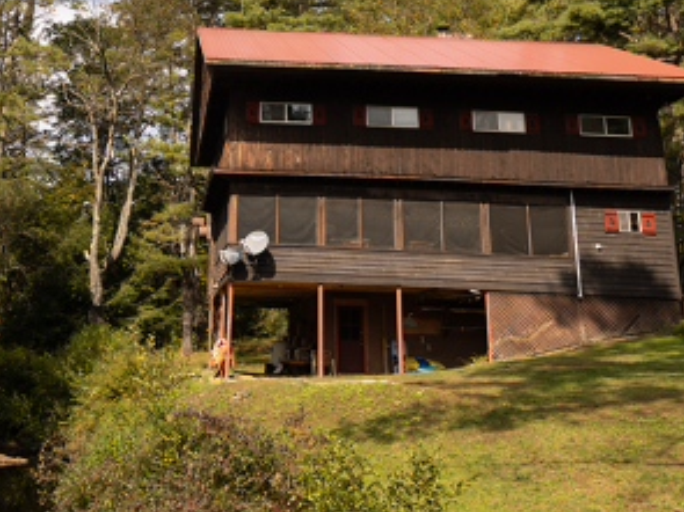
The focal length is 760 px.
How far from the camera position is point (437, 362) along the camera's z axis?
990 inches

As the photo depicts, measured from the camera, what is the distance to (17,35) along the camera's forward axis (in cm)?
3308

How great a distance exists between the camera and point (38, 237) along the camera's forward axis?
26733mm

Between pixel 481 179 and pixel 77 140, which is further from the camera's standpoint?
pixel 77 140

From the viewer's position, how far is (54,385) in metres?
21.2

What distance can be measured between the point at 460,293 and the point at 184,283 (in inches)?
544

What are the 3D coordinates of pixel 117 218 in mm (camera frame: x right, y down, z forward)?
(-10692, -1783, 35209)

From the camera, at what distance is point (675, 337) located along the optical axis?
2197cm

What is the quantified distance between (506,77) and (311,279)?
7.36m

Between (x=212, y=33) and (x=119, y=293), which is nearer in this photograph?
(x=212, y=33)

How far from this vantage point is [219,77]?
2105 centimetres

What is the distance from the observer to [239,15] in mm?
35826

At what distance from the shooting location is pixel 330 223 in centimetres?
2110

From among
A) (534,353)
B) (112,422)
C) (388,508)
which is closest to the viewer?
(388,508)

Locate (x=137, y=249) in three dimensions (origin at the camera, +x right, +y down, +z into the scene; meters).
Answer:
(-9.03, -0.31, 32.94)

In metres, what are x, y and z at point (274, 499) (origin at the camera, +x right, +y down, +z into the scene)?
(-0.83, 2.83, 9.05)

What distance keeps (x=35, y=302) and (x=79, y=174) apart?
30.4ft

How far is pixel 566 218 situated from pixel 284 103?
8.25 meters

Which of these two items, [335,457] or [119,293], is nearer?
[335,457]

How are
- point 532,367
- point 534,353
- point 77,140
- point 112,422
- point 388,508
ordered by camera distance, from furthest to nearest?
point 77,140 > point 534,353 > point 532,367 > point 112,422 > point 388,508

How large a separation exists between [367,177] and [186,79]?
14159mm

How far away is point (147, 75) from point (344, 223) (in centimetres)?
1419

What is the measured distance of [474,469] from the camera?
10.7m
